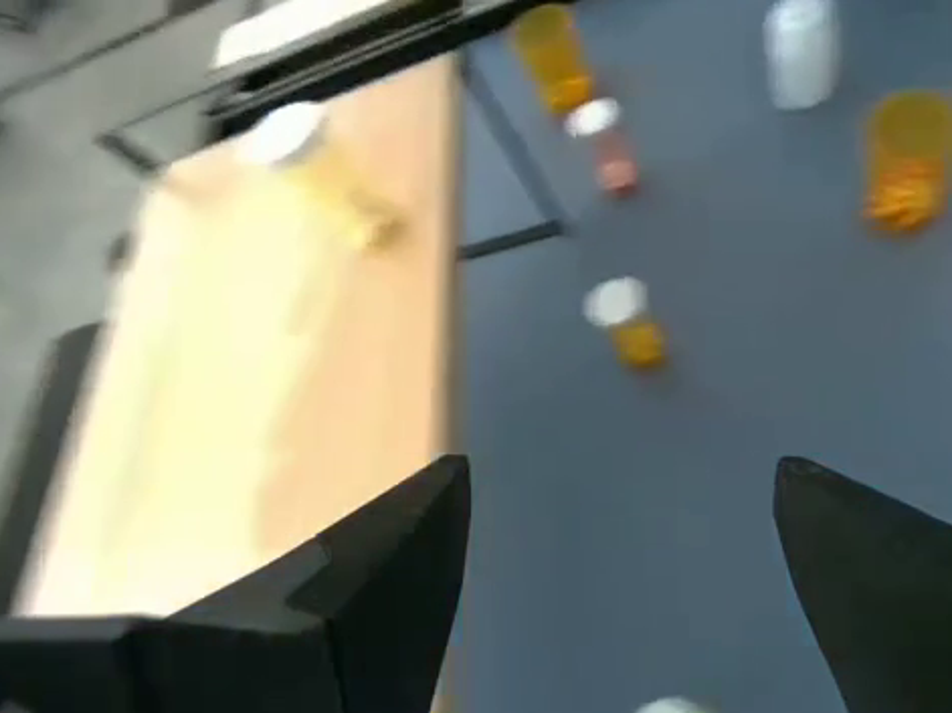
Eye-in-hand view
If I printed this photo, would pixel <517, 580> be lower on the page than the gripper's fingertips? yes
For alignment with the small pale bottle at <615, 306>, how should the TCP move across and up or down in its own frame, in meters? 0.014 m to the right and 0.026 m down
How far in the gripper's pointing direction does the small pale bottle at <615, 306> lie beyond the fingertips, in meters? 0.222 m
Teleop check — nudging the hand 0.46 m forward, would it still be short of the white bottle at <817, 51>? no
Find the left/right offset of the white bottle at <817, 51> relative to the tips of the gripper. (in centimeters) 13.3 cm to the right
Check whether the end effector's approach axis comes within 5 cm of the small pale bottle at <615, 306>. yes
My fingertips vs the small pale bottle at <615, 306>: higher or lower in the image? lower
